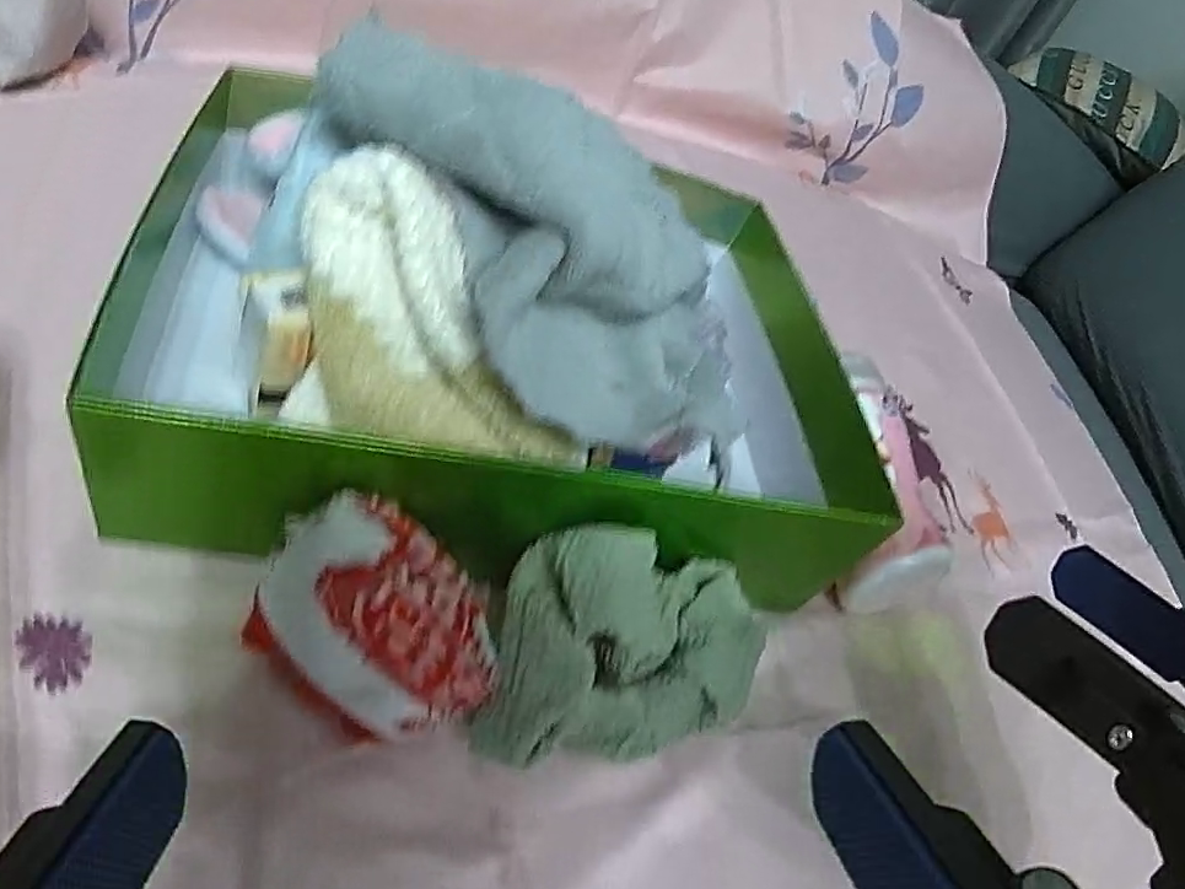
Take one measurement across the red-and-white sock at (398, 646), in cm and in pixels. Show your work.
Actual span ≈ 6.8 cm
Opposite edges: (285, 537), (467, 712)
Span in the image = sqrt((467 - 285)^2 + (712 - 537)^2) = 252 px
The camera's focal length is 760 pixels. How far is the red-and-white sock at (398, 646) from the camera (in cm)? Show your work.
Depth = focal length * actual span / span in the image = 760 * 6.8 / 252 = 20.5 cm
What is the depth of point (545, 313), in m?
0.23
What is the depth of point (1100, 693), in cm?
10.8
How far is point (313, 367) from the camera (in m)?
0.23
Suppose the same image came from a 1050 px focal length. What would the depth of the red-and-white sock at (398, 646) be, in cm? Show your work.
Depth = focal length * actual span / span in the image = 1050 * 6.8 / 252 = 28.3 cm
